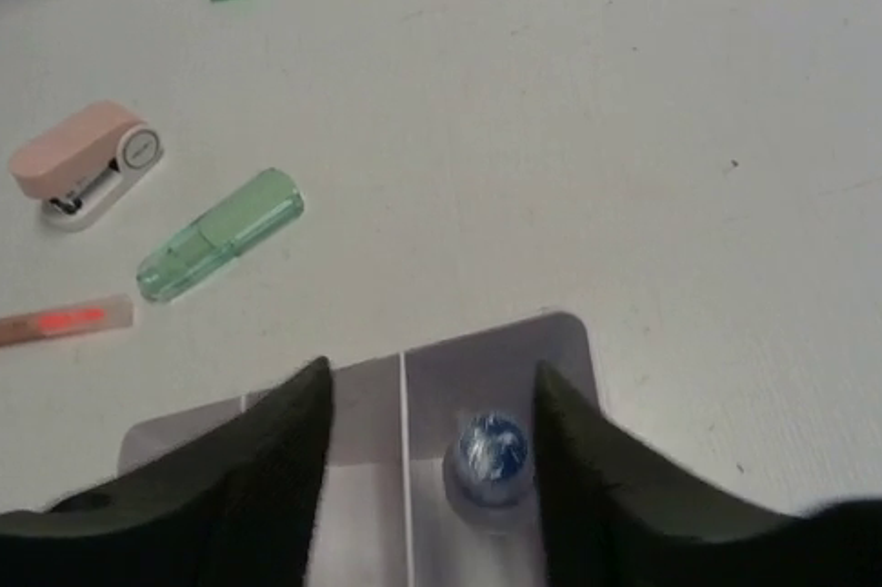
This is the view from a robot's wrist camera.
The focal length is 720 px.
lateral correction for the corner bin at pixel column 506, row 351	right
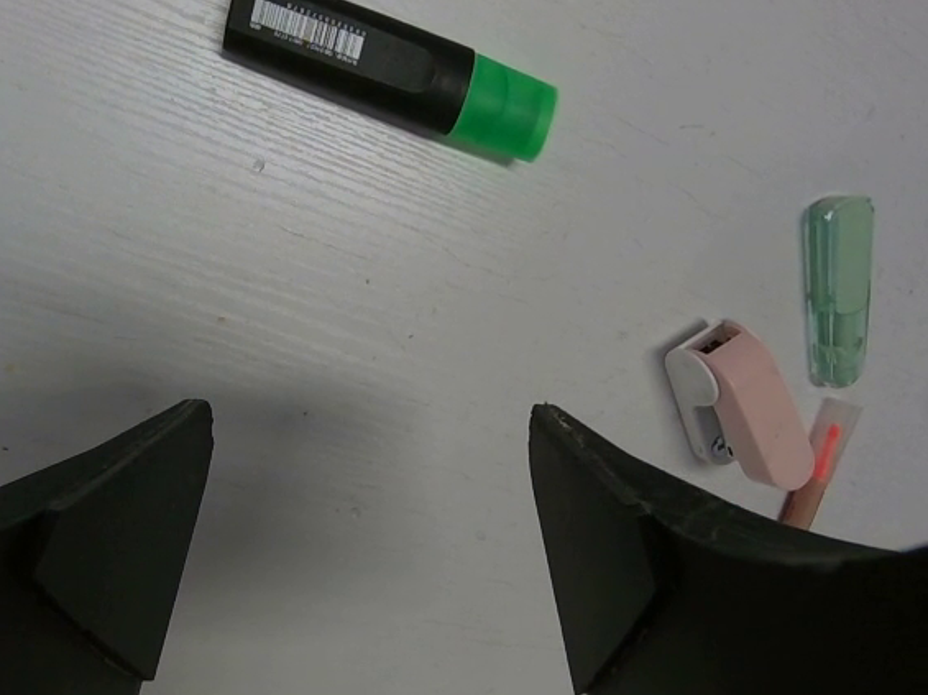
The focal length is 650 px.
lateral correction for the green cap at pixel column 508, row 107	right
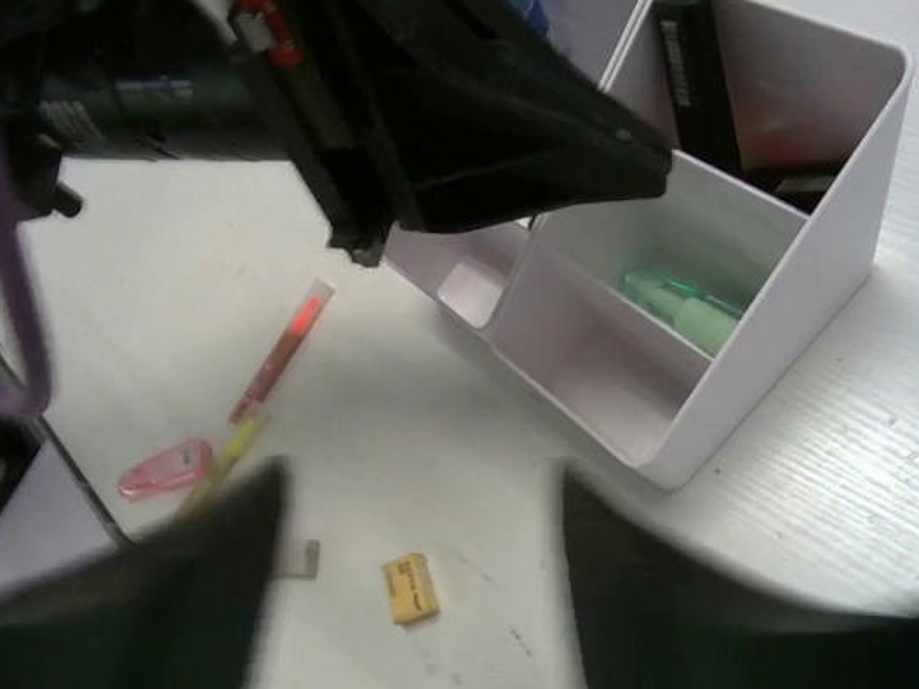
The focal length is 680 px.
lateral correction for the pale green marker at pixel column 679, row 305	right
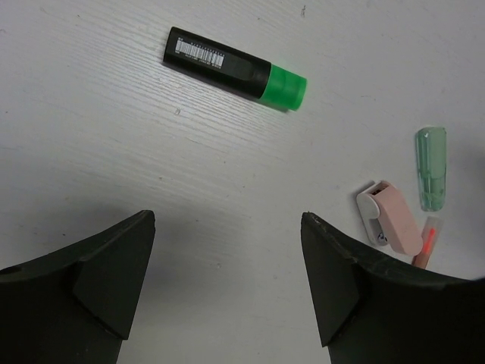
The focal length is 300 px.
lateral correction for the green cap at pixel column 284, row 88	right
